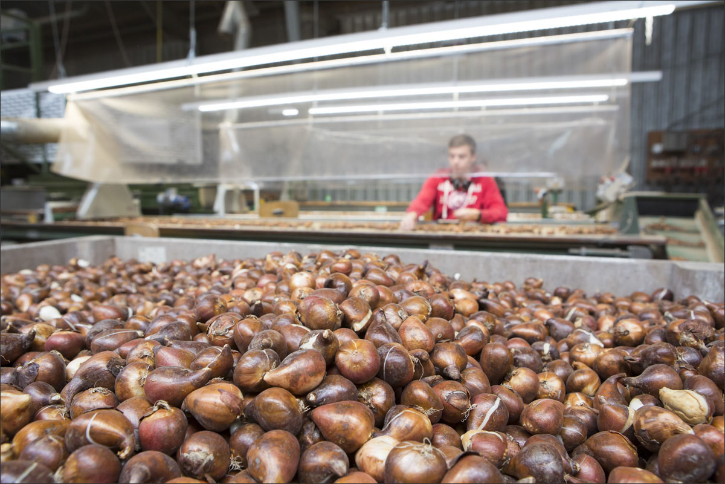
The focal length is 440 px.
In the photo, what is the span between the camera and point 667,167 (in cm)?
1052

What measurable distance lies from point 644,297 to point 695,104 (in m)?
11.6

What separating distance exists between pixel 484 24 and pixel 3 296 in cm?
323

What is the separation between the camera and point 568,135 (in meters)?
4.95

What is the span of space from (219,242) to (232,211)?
3347mm

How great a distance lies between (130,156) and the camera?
5.92m

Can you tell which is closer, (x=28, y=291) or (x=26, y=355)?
(x=26, y=355)

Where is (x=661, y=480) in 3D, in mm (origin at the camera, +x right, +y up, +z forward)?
(577, -459, 843)

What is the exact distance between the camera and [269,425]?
86cm

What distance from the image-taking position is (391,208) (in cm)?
774

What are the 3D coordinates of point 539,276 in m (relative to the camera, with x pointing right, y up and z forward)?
(1.08, -0.21, 2.65)

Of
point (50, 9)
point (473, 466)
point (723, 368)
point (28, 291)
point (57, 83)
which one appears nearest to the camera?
point (473, 466)

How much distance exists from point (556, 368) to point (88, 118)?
21.2 feet

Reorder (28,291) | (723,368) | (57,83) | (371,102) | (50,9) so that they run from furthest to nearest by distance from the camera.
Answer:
1. (50,9)
2. (371,102)
3. (57,83)
4. (28,291)
5. (723,368)

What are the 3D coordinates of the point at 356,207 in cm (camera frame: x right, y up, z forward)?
(-11, 64, 802)

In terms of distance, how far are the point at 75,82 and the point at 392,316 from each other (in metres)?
4.76

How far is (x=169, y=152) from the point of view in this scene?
611 cm

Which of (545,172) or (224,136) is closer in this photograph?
(545,172)

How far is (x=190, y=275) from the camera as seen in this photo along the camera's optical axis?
2.68 meters

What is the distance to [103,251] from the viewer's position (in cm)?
374

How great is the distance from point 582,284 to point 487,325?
1430 millimetres

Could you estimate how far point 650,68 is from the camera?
10922mm

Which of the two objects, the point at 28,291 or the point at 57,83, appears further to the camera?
the point at 57,83
